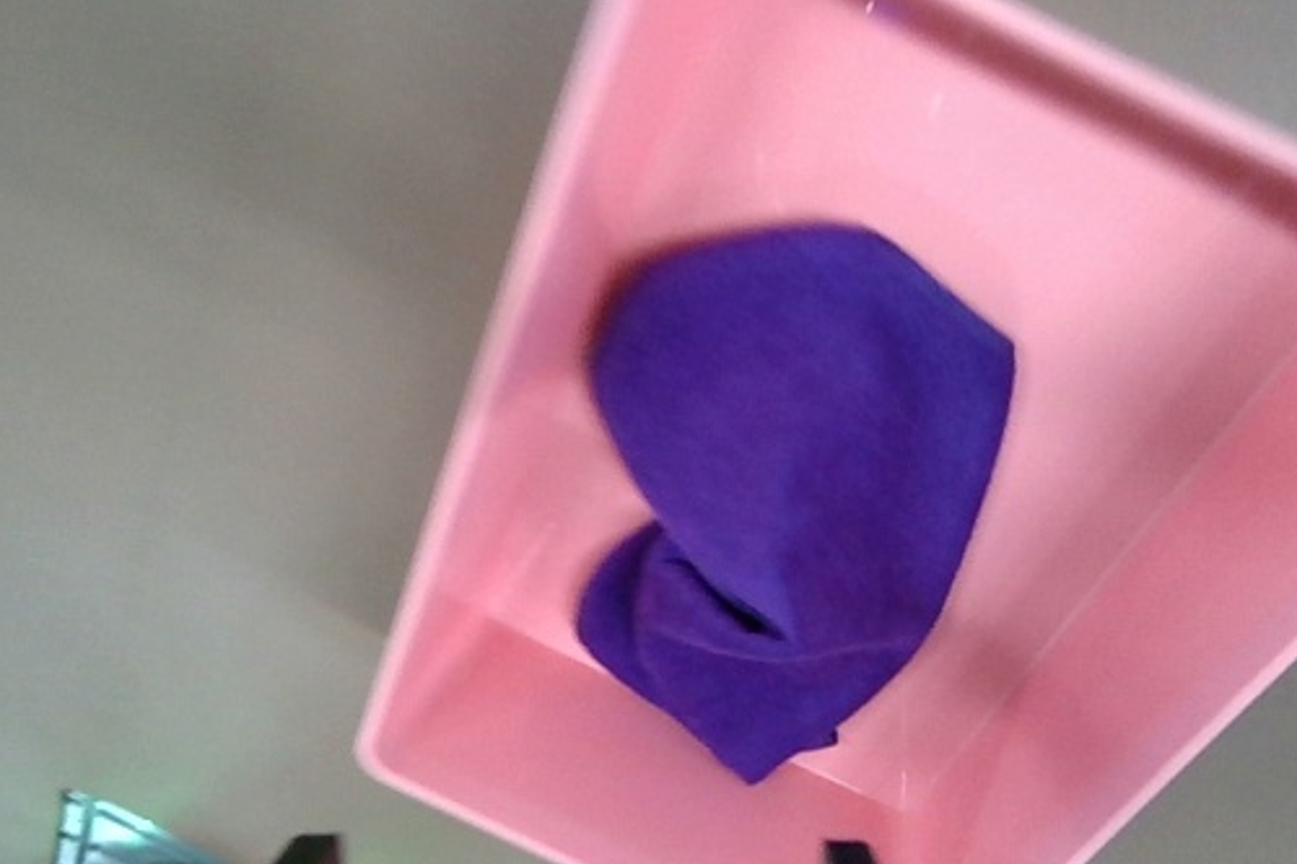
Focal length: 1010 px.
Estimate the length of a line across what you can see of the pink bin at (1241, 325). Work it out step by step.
Real span ≈ 24.2 cm
Edge pixels: (502, 298), (1285, 663)
Span in pixels = sqrt((1285 - 502)^2 + (663 - 298)^2) = 864 px
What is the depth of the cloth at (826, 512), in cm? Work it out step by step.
Real span ≈ 14.0 cm
Edge pixels: (609, 435), (959, 559)
Span in pixels = sqrt((959 - 609)^2 + (559 - 435)^2) = 371 px
Depth = focal length * real span / span in pixels = 1010 * 14.0 / 371 = 38.1 cm
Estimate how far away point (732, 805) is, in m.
0.43
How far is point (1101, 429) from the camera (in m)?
0.36
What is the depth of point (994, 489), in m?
0.38
